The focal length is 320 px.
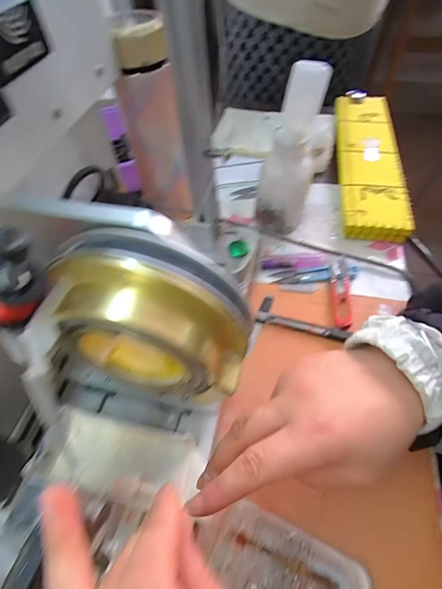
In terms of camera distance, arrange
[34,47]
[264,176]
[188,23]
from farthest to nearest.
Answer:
[264,176], [188,23], [34,47]

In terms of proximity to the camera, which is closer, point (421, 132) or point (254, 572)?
point (254, 572)

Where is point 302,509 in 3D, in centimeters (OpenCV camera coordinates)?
(6.3, 16.7, 25.0)

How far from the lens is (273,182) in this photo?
0.387 meters

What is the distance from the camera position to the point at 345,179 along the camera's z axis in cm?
45.3

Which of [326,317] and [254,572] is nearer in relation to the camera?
[254,572]

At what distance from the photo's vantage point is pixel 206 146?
0.990 ft

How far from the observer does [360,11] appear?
1.983 feet

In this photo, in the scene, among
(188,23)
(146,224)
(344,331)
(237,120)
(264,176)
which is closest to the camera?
(146,224)

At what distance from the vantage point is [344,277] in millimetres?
377

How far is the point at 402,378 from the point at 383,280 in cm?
20.6

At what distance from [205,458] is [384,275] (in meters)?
0.286

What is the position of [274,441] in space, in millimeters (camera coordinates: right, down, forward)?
(31, 84, 185)

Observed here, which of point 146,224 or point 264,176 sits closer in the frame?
point 146,224

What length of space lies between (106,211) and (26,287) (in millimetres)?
52

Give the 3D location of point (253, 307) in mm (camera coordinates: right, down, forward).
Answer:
(37, 15, 367)

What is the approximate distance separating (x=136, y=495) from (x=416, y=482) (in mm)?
218

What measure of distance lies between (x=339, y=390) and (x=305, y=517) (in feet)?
0.407

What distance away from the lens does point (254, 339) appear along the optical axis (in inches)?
13.60

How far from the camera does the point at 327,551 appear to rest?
0.234 metres

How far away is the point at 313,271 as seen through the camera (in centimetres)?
39.0

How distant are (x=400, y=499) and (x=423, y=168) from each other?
1614mm

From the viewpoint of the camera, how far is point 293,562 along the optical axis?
23.4 cm
